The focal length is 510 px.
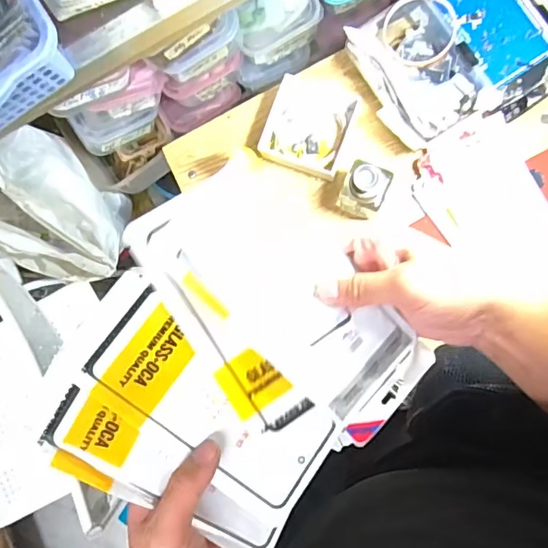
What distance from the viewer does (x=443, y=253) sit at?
2.117 ft

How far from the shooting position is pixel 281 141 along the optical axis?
65.6 cm

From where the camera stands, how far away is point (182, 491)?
32.0 cm

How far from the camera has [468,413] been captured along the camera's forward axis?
1.401 ft

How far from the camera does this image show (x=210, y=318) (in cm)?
34.9

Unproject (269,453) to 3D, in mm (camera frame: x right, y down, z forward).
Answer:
(-3, 125, 354)

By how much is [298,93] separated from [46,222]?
1.365 ft

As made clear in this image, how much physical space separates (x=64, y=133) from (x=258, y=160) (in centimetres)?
35.3

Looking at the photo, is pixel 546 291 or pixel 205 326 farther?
pixel 546 291

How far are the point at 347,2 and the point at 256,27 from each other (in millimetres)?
131

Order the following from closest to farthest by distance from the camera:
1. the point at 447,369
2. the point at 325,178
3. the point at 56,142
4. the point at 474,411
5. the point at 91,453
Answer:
1. the point at 91,453
2. the point at 474,411
3. the point at 447,369
4. the point at 325,178
5. the point at 56,142

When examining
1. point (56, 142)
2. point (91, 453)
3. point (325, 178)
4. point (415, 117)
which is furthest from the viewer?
point (56, 142)

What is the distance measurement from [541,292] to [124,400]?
502 millimetres

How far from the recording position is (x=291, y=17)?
720 mm

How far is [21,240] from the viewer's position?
73.1cm

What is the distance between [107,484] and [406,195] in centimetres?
47.6

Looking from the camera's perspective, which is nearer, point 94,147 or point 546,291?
point 546,291

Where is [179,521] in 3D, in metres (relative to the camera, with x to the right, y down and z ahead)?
(-0.058, 0.152, 0.314)

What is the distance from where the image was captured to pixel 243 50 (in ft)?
2.38

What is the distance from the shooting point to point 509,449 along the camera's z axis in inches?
15.88

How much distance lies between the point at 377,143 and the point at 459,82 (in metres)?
0.12

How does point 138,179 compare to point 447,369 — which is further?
point 138,179

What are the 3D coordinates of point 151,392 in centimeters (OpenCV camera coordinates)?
(-8.3, 8.0, 34.5)
